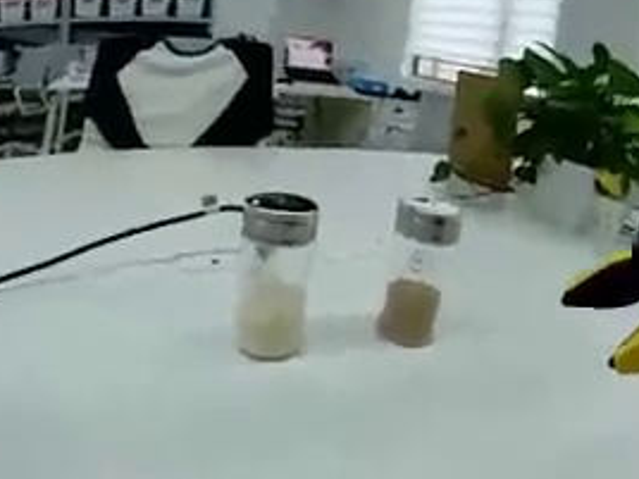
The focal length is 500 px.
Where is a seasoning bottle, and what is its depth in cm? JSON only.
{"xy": [427, 225], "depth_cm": 39.1}
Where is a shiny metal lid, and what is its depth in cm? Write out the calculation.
Position in the image: (280, 218)
Endpoints: (245, 216), (316, 222)
Span in the image = sqrt((316 - 245)^2 + (222 - 216)^2) = 71 px
Actual span ≈ 5.1 cm
Distance = focal length * actual span / span in the image = 500 * 5.1 / 71 = 35.9 cm
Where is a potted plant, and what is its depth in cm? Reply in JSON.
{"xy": [578, 122], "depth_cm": 78.3}
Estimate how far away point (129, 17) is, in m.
3.992
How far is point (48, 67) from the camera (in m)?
3.494
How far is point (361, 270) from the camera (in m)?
0.573
